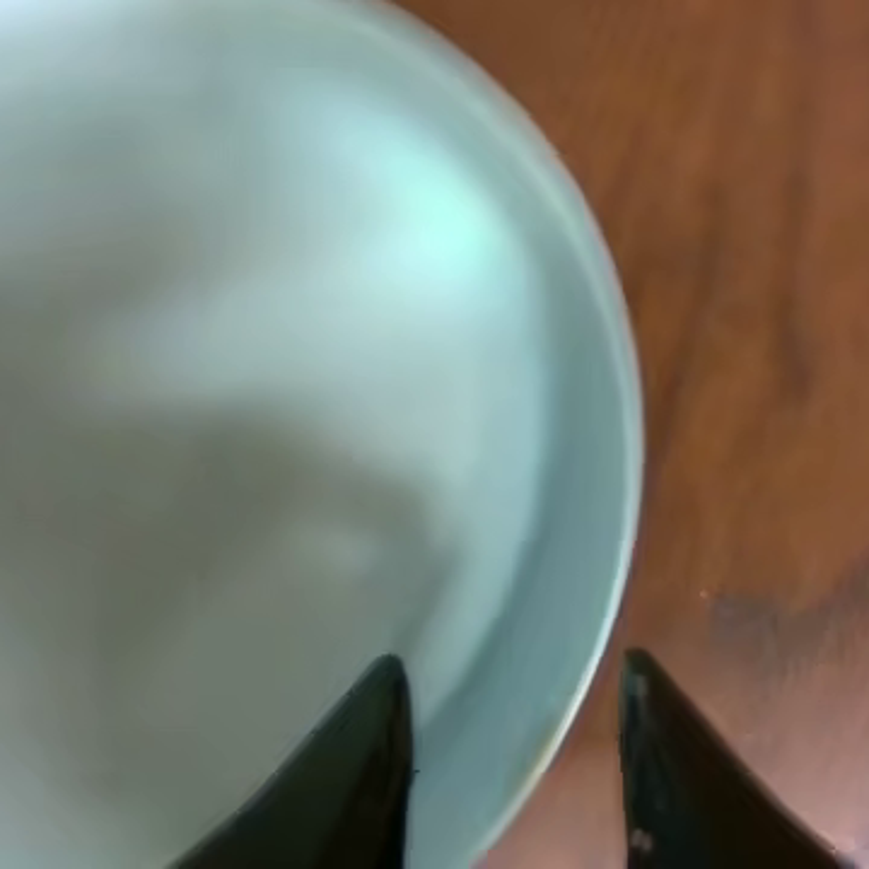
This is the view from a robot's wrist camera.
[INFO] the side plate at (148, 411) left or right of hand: Left.
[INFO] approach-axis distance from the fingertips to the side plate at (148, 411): 6.5 centimetres.
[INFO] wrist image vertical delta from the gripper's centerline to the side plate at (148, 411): Up 1.3 centimetres.
